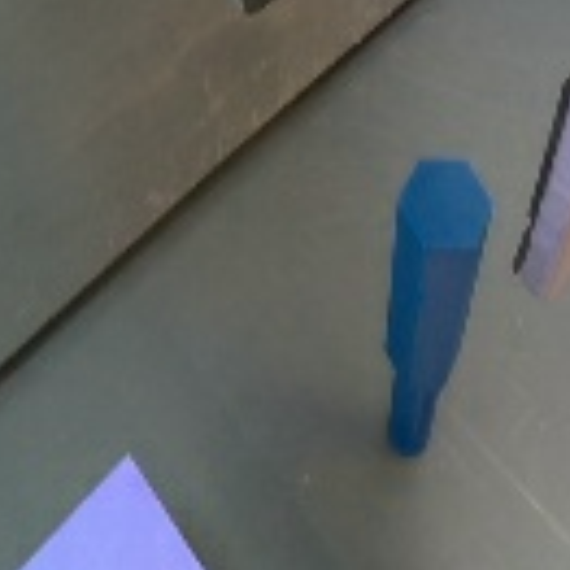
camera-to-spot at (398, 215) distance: 16.2 cm
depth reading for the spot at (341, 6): 30.8 cm
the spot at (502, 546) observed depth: 22.3 cm
